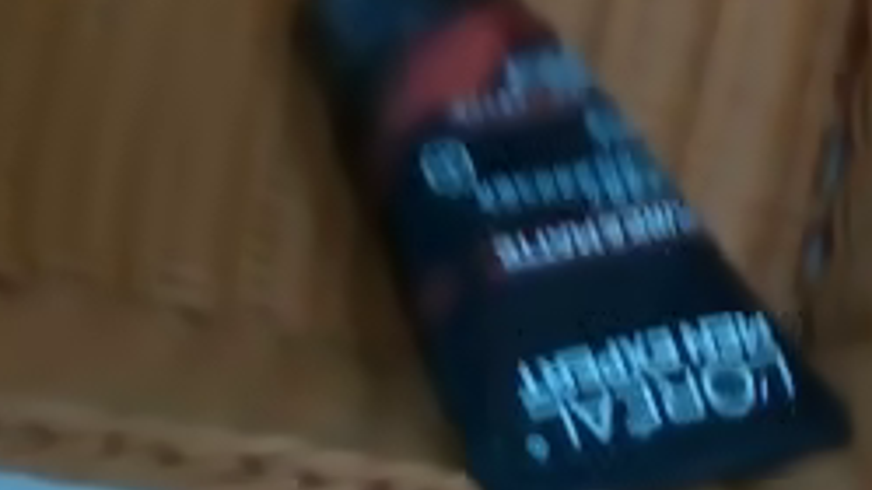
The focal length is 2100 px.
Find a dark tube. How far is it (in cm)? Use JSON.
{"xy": [600, 355], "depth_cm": 36.7}
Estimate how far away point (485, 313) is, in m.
0.367
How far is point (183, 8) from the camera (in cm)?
45.3
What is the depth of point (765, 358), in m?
0.377
